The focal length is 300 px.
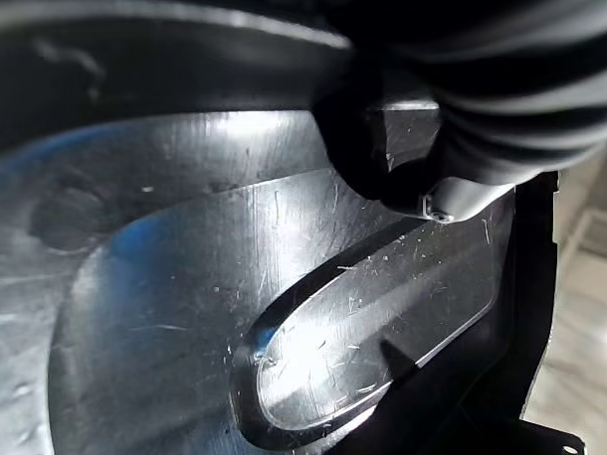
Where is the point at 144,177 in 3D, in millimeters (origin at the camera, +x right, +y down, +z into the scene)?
(-37, -12, 71)

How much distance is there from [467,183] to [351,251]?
0.046m

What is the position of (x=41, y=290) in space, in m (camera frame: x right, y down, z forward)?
(-0.057, 0.014, 0.065)

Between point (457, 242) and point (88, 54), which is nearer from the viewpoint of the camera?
point (88, 54)

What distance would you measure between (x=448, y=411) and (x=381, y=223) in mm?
127

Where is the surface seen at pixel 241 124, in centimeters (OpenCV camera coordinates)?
(-1.7, -2.8, 8.1)

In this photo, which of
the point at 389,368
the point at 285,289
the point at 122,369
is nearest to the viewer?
the point at 122,369

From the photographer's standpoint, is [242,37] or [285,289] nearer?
[242,37]

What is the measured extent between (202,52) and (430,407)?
7.36 inches

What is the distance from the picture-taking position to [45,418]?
6.5 cm

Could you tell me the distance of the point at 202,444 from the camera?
0.292 feet

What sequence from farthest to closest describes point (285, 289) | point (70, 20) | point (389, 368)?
point (389, 368), point (285, 289), point (70, 20)

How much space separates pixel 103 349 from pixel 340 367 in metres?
0.084

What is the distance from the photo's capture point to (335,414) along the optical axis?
0.121m

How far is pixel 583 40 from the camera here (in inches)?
2.01

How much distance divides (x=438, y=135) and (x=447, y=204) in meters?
0.022

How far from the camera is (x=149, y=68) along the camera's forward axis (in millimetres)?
62

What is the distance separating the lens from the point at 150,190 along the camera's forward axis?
0.072m

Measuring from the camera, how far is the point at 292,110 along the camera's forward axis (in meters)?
0.088

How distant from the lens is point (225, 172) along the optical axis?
8.2 centimetres

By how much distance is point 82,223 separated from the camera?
67 mm

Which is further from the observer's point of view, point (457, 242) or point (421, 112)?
point (457, 242)

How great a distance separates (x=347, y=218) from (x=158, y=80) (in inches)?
2.82
